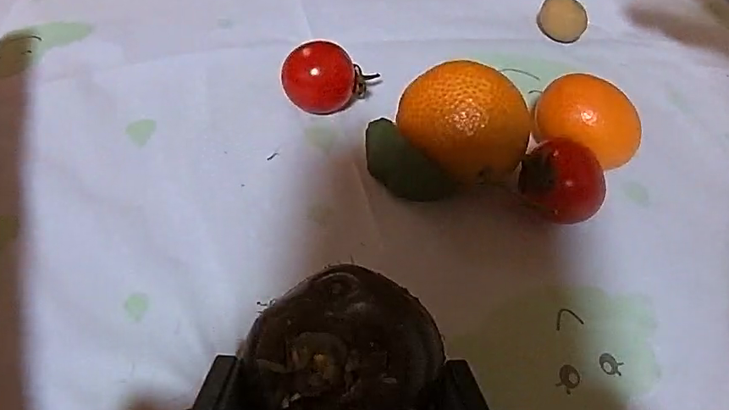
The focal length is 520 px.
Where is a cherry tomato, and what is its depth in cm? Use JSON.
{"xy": [318, 76], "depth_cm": 17.1}
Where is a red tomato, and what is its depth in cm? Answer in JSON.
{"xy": [564, 180], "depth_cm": 14.6}
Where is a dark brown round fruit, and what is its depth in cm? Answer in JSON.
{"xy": [344, 349], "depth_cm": 10.3}
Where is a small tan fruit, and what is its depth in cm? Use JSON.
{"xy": [564, 19], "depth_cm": 22.1}
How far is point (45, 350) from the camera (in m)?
0.125
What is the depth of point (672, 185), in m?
0.174
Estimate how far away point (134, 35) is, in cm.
21.4
